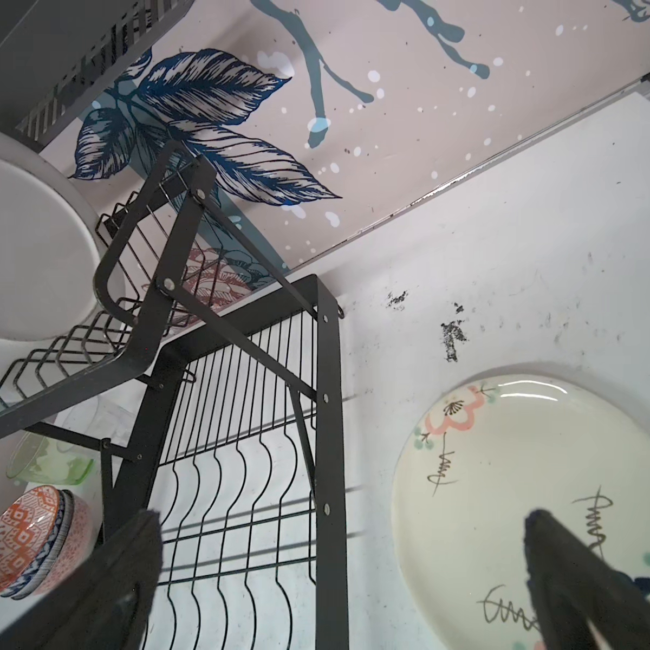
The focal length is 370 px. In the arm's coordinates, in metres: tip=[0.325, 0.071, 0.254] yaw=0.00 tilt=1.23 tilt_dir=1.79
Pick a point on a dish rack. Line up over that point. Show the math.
Dish rack: pixel (231, 463)
Spot straight below the gripper: (515, 601)
Gap right in the image ~ -0.282 m
Gap up in the image ~ 0.137 m
Image right, in the arm's axes = (cos(yaw), sin(yaw)) = (cos(0.00), sin(0.00)) = (1.000, 0.000)
Image up, in the arm's axes = (-sin(yaw), cos(yaw)) = (0.000, 1.000)
Move = gap right * image right + gap up * image up = -0.282 * (1.000, 0.000) + 0.137 * (0.000, 1.000) = (-0.282, 0.137) m
New position = tip + move = (0.325, 0.071) + (-0.282, 0.137) = (0.043, 0.208) m
Length of the move = sqrt((-0.282)**2 + 0.137**2) = 0.314 m
Lined up to begin with (within 0.02 m)? 0.314 >= 0.02, so no
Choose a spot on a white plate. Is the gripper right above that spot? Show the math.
White plate: pixel (520, 445)
Spot straight below the gripper: (515, 601)
Gap right in the image ~ 0.032 m
Gap up in the image ~ 0.095 m
Image right, in the arm's axes = (cos(yaw), sin(yaw)) = (cos(0.00), sin(0.00)) = (1.000, 0.000)
Image up, in the arm's axes = (-sin(yaw), cos(yaw)) = (0.000, 1.000)
Move = gap right * image right + gap up * image up = 0.032 * (1.000, 0.000) + 0.095 * (0.000, 1.000) = (0.032, 0.095) m
New position = tip + move = (0.325, 0.071) + (0.032, 0.095) = (0.357, 0.166) m
Length of the move = sqrt(0.032**2 + 0.095**2) = 0.100 m
Lined up (within 0.02 m)? 0.100 >= 0.02, so no
